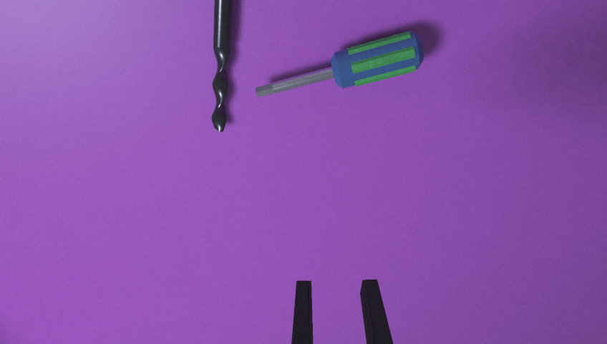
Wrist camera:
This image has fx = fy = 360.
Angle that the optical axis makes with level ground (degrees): 49°
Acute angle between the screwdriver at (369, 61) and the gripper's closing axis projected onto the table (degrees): 15°
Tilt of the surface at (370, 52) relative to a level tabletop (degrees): 53°
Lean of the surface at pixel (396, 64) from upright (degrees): 82°
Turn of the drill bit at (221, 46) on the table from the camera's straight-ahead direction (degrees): 12°
